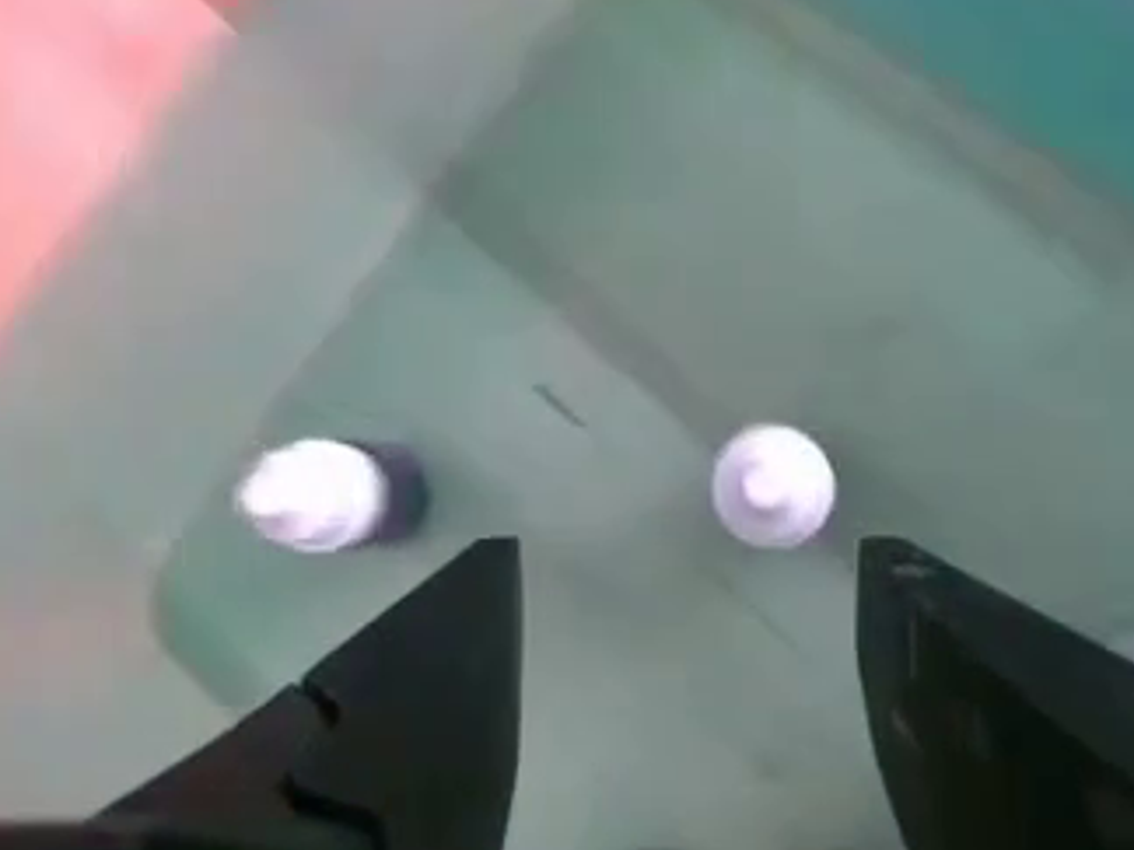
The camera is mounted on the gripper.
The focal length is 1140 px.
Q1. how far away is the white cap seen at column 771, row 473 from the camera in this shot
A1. 15.6 centimetres

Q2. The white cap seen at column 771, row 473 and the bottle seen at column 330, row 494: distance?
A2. 6.6 centimetres

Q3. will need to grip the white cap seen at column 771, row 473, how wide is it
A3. 1.7 centimetres

